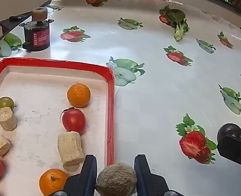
more distant of pixel x=142, y=131 / the desk at x=184, y=83 = The desk at x=184, y=83
farther from viewpoint pixel x=131, y=60 vs pixel x=180, y=50 = Pixel x=180, y=50
the desk at x=184, y=83 to pixel x=47, y=78 straight line = 27.6 centimeters
measured depth of pixel x=137, y=130 = 27.6 centimeters
